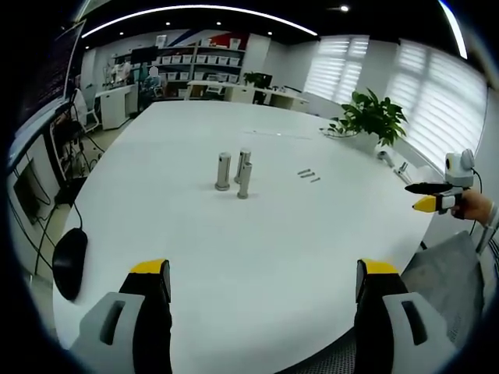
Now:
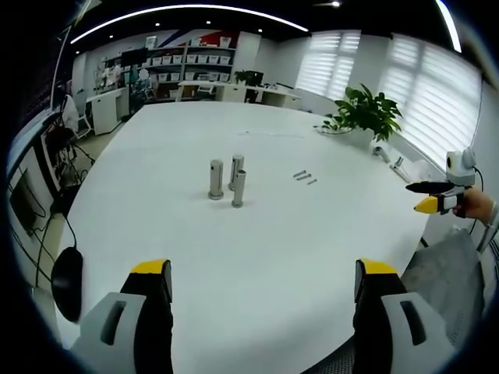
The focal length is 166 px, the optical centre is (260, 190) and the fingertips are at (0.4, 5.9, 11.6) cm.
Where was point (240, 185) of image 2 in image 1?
[246, 177]
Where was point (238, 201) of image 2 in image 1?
[244, 193]
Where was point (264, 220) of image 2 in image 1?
[268, 213]
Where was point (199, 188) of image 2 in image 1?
[206, 180]
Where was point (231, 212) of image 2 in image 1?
[237, 204]
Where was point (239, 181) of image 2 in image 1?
[245, 173]
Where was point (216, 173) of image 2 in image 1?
[224, 165]
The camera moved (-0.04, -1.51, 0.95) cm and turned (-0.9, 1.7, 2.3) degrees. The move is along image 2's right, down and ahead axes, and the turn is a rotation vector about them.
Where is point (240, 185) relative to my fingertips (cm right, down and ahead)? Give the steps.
Match in image 1: (246, 177)
Lens distortion: small
With the camera's turn undone = (246, 177) rotated by (0.9, -1.7, -2.3) degrees = (240, 175)
Shift in y = 175 - 185 = -10 px
Pixels from centre = 175 - 190 = -15 px
Depth = (focal length · move down - pixels from centre · move ahead) / shift = (166 · (-1.51) - (-15) · 0.95) / (-10) = (-250.66 - (-14.25)) / (-10) = -236.41 / (-10) = 23.6 cm
Right of the camera = (x - centre x) · depth / focal length = (240 - 260) · 23.6 / 166 = -2.8 cm
Down from the camera = (y - centre y) · depth / focal length = (185 - 190) · 23.6 / 166 = -0.7 cm
Offset = (right, down, depth) - fingertips = (-2.8, -0.7, 23.6) - (0.4, 5.9, 11.6) = (-3.2, -6.6, 12.0) cm
Between the fingers? no
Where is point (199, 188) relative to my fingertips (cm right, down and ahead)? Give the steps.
Match in image 1: (206, 180)
Lens distortion: small
With the camera's turn undone = (206, 180) rotated by (0.9, -1.7, -2.3) degrees = (200, 180)
Shift in y = 180 - 188 = -8 px, too small to triangulate
Depth ≈ 28.3 cm
Right of the camera ≈ -10.9 cm
Down from the camera ≈ -0.3 cm
Offset = (right, down, depth) - fingertips = (-10.9, -0.3, 28.3) - (0.4, 5.9, 11.6) = (-11.3, -6.2, 16.7) cm
Between the fingers? no
